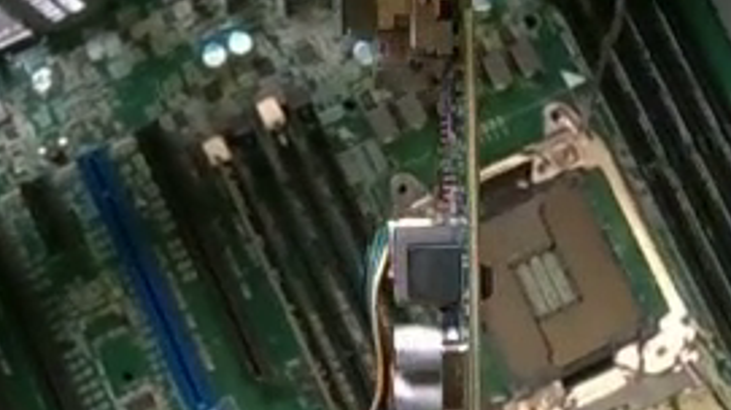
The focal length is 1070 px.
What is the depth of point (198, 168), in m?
0.349
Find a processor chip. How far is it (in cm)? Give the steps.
Location: (559, 306)
Opposite edges: (514, 173), (581, 369)
Size in pixels = sqrt((581 - 514)^2 + (369 - 173)^2) = 207 px
Physical size: about 6.6 cm
Depth = focal length * physical size / size in pixels = 1070 * 6.6 / 207 = 34.1 cm
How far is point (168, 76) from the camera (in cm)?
35.4
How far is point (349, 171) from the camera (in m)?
0.349
